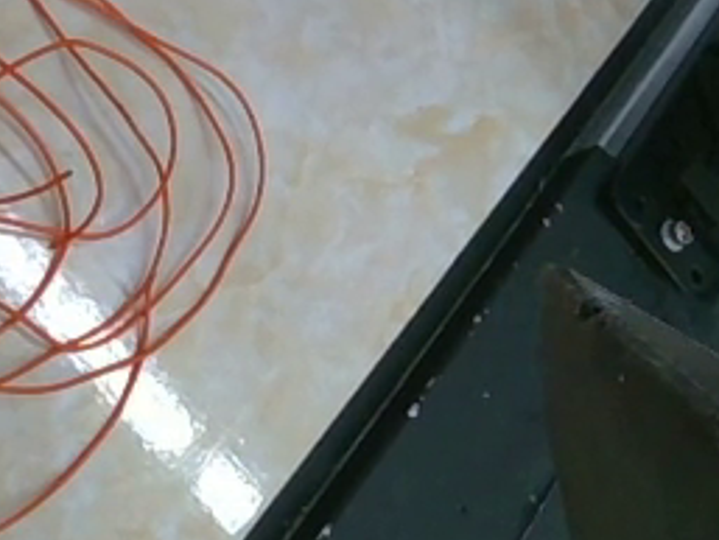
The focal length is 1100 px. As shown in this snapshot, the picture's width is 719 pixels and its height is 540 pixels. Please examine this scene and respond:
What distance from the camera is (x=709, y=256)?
1.580ft

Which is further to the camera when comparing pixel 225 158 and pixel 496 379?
pixel 496 379

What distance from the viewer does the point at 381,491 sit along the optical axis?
0.38 metres

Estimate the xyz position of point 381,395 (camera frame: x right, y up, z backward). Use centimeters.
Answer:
(0.7, -4.3, -38.7)

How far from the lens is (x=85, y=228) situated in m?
0.33

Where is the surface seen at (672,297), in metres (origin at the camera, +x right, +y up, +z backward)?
(0.126, -0.010, -0.468)

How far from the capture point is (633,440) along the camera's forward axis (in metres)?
0.12

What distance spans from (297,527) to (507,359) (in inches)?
4.20

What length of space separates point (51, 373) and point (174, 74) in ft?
0.35

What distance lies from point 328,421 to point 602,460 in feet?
0.82

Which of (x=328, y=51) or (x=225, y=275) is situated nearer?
(x=225, y=275)

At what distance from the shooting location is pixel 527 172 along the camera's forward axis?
446 mm

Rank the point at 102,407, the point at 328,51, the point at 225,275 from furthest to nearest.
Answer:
the point at 328,51 > the point at 225,275 > the point at 102,407

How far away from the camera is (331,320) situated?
0.38 meters

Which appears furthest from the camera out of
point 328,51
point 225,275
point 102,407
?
point 328,51

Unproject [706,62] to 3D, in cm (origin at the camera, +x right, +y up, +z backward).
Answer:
(15.3, 9.3, -50.1)

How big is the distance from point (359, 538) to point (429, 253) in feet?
0.34

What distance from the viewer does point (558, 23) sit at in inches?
18.50

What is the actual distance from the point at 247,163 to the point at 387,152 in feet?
0.20

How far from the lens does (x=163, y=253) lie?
0.34m

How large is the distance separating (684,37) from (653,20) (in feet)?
0.05

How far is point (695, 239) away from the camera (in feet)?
1.57
